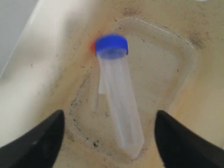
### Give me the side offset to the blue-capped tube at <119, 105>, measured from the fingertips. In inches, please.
right 0.6 in

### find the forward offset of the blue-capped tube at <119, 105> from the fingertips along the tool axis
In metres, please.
approx. 0.137 m

